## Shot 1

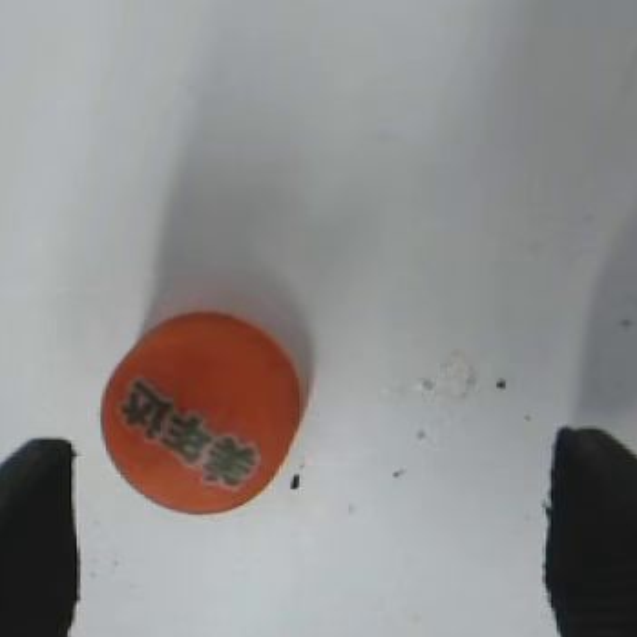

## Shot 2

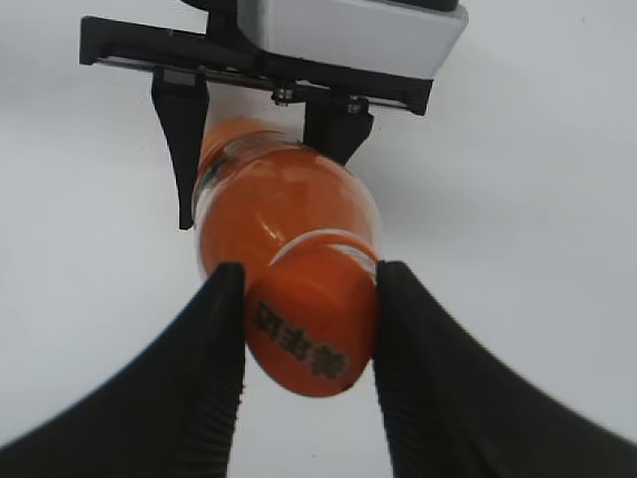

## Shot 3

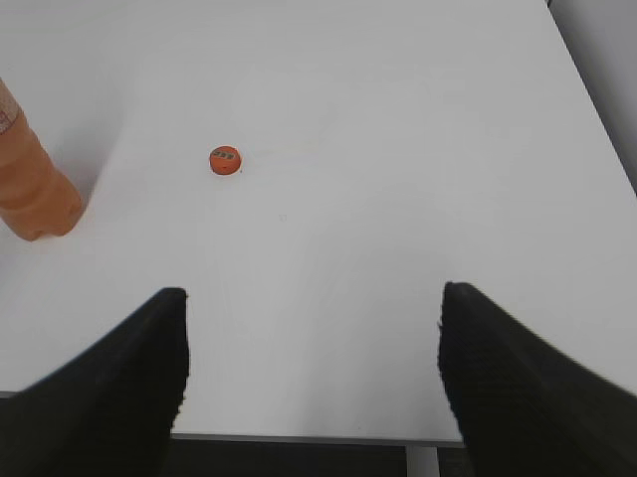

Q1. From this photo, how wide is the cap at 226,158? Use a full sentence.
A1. The physical width of the cap at 226,158 comes out to 31 mm.

